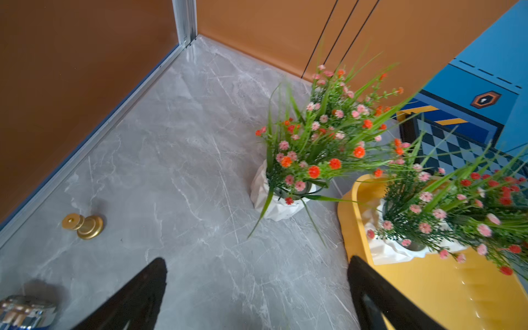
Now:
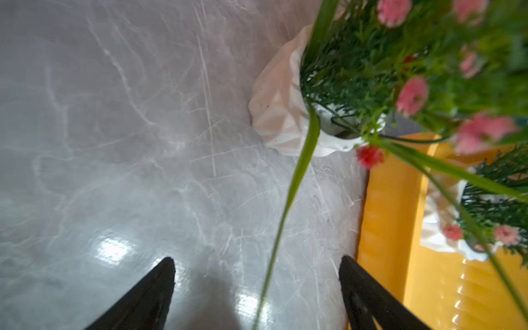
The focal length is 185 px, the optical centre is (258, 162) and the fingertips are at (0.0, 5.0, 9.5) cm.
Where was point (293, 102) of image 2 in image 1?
[267, 190]
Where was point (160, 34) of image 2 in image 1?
[202, 175]
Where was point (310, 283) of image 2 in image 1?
[324, 319]
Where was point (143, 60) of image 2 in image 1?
[195, 189]
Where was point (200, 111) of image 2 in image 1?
[225, 207]
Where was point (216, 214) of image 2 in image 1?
[242, 269]
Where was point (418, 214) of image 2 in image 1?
[362, 234]
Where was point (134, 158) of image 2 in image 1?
[193, 240]
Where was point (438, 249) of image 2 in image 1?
[396, 259]
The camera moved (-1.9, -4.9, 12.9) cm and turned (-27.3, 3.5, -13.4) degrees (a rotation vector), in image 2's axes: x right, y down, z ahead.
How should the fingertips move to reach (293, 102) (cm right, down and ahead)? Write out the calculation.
In image 1: (267, 190)
Lens distortion: small
With the camera's turn undone = (267, 190) rotated by (27.3, -3.5, 13.4) degrees = (259, 100)
Parallax in x = 259 - 293 = -34 px
Pixels from centre = 259 - 258 = 1 px
Depth = (focal length × move right - pixels from centre × move ahead) / parallax = (185 × (-1.9) - 1 × 12.9) / (-34) = (-351.5 - 12.9) / (-34) = -364.4 / (-34) = 10.7 cm
Right of the camera ≈ 2.0 cm
Down from the camera ≈ -3.2 cm
Offset = (right, down, depth) - fingertips = (2.0, -3.2, 10.7) - (0.0, 5.0, 9.5) = (2.0, -8.2, 1.2) cm
Would the fingertips close on that exact spot? no
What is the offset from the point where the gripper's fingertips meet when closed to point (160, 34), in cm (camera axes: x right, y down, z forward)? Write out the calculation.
In image 1: (202, 175)
Lens distortion: small
With the camera's turn undone = (202, 175) rotated by (27.3, -3.5, 13.4) degrees = (192, 65)
Parallax in x = 192 - 160 = 32 px
Pixels from centre = 192 - 258 = -66 px
Depth = (focal length × move right - pixels from centre × move ahead) / parallax = (185 × (-1.9) - (-66) × 12.9) / 32 = (-351.5 - (-851.4)) / 32 = 499.9 / 32 = 15.6 cm
Right of the camera ≈ -8.2 cm
Down from the camera ≈ -10.1 cm
Offset = (right, down, depth) - fingertips = (-8.2, -10.1, 15.6) - (0.0, 5.0, 9.5) = (-8.2, -15.1, 6.1) cm
Would the fingertips close on that exact spot? no
